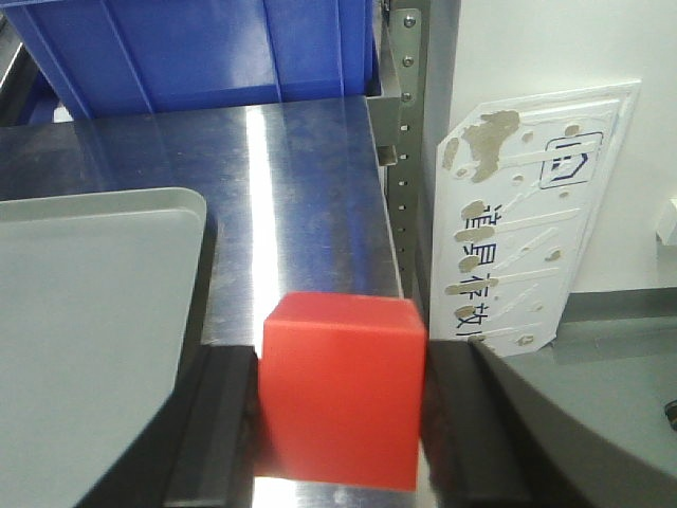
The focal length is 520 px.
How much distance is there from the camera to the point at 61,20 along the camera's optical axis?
1.510ft

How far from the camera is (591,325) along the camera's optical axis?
1.259 meters

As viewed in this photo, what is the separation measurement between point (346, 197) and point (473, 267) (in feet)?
2.068

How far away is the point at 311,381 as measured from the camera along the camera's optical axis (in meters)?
0.101

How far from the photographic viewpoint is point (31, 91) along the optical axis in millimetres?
628

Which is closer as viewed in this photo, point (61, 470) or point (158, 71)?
point (61, 470)

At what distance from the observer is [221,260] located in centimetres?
37.6

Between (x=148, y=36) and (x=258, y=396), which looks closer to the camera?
(x=258, y=396)

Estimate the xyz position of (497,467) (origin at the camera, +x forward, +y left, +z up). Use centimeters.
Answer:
(7.9, -2.4, -3.4)

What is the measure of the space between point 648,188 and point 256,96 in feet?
2.468

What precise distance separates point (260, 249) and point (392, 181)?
1.406 ft

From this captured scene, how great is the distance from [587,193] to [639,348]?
0.512m

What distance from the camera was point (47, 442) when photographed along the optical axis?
28.7cm

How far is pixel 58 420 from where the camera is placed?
29.5 cm

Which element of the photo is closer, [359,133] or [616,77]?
[359,133]

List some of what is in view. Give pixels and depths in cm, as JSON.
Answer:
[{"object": "red block", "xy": [341, 382], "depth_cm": 10.1}]

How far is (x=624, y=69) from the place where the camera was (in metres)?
0.759

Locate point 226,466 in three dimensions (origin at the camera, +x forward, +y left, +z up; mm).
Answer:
(76, 16, -33)
